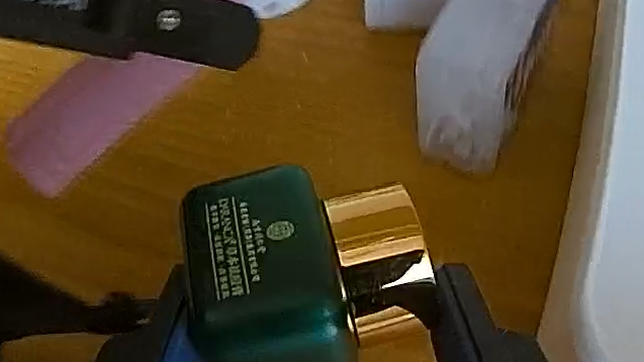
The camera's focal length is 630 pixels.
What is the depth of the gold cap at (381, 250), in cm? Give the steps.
True size ≈ 2.7 cm
Edge pixels: (367, 191), (402, 334)
Size in the image = √((402 - 367)² + (334 - 191)²) = 147 px
Distance = focal length × true size / size in the image = 630 × 2.7 / 147 = 11.6 cm
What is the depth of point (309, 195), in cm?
11.3
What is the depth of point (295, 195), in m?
0.11
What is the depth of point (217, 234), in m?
0.11
